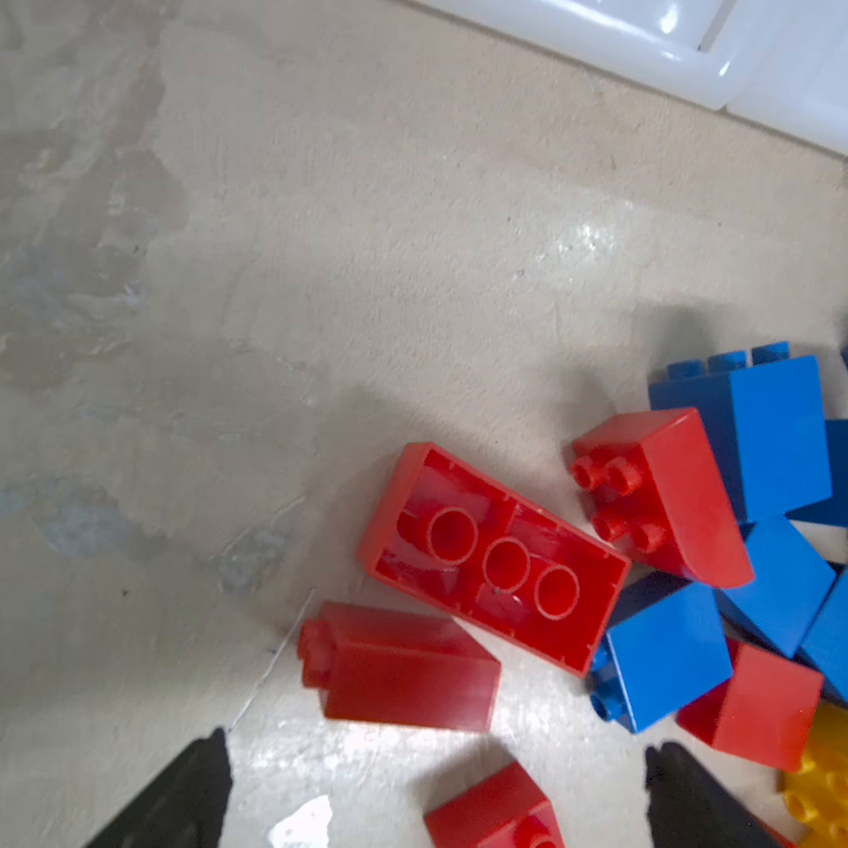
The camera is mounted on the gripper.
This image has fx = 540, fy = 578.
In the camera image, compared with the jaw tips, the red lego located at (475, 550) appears higher.
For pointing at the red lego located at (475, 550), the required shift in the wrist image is up.
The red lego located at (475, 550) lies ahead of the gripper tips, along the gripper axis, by 5.0 centimeters.
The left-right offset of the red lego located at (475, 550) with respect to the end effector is 0.9 centimeters to the right.
